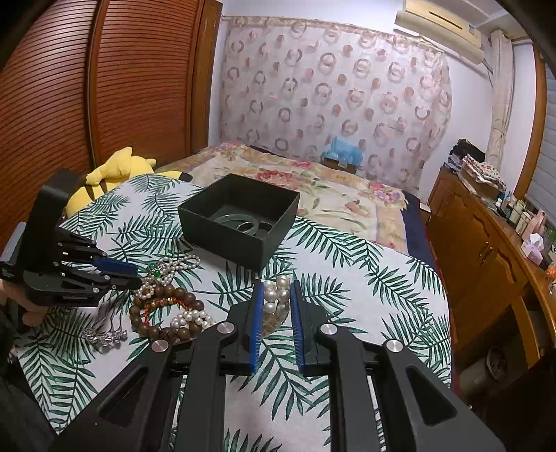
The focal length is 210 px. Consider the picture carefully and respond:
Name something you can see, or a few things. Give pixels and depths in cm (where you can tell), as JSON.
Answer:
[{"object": "floral bed", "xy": [313, 188], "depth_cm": 114.7}, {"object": "yellow plush toy", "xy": [118, 167], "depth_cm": 58.2}, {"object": "wooden dresser", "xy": [487, 243]}]

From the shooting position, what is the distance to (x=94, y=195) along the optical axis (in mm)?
526

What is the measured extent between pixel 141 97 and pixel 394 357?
1292 mm

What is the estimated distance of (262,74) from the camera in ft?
5.577

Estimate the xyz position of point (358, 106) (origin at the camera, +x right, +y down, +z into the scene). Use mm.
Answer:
(752, -1187, 1625)

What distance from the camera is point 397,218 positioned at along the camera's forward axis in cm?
102.4

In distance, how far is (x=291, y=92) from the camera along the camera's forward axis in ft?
5.690

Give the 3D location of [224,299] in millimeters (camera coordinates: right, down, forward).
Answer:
(-59, 73, 229)

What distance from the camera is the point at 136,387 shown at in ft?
0.149

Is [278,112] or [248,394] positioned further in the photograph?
[278,112]

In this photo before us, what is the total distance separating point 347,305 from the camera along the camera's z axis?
238mm

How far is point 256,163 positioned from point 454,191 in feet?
5.275

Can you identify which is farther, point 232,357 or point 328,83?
point 328,83

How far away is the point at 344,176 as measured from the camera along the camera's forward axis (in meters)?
1.309

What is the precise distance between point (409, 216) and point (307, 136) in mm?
1322

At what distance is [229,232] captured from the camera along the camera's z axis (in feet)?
0.789

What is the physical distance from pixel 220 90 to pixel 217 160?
52.60 inches

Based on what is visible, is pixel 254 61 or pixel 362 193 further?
pixel 254 61
